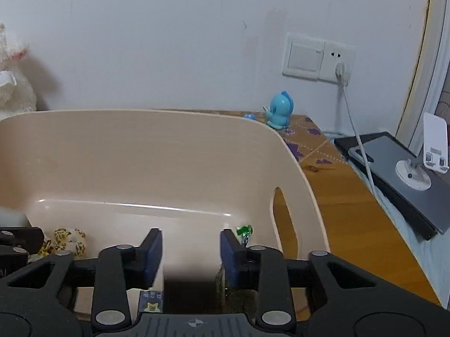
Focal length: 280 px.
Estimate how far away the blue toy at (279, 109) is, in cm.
53.6
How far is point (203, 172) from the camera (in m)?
0.301
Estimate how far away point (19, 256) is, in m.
0.109
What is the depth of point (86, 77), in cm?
52.7
